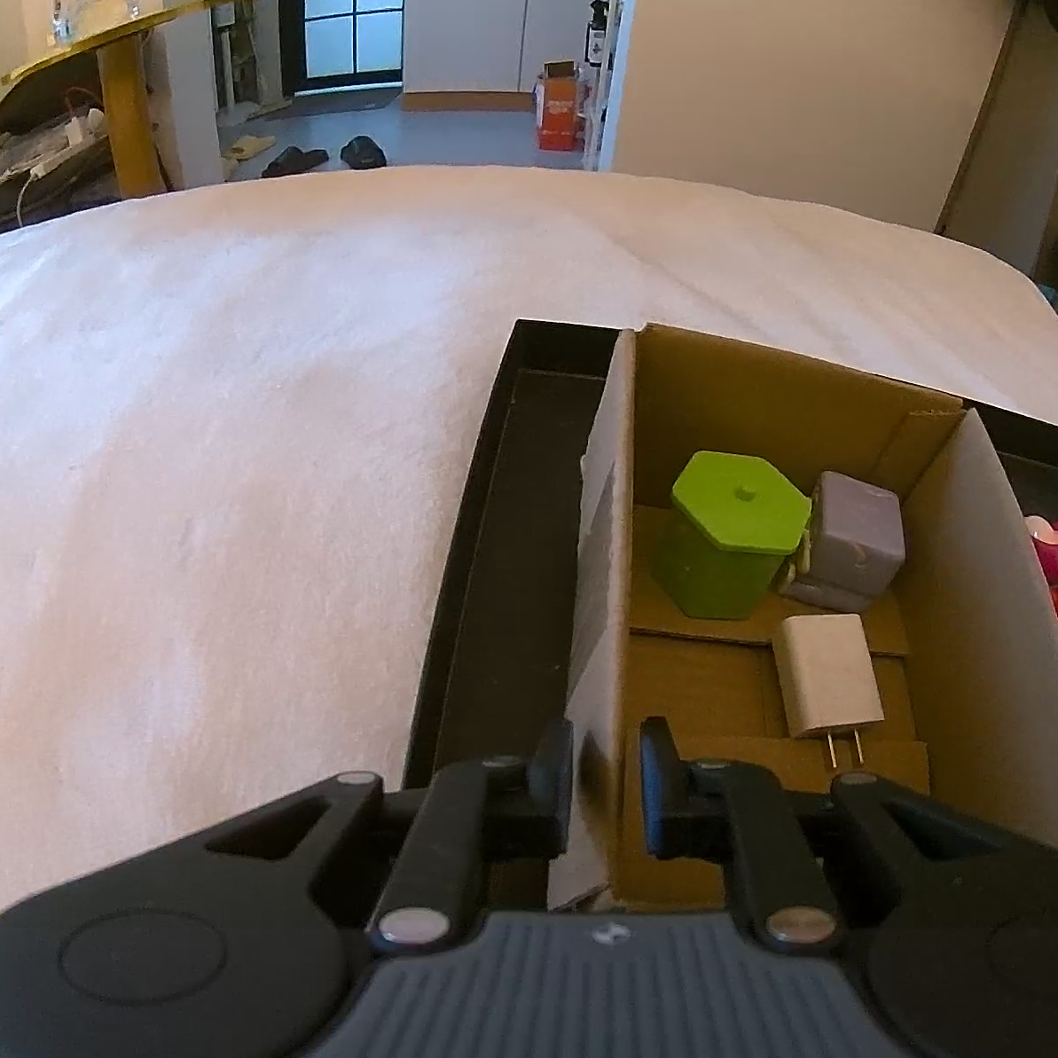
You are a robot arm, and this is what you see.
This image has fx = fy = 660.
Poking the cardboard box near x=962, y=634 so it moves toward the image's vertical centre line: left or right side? right
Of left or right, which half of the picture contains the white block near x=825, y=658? right
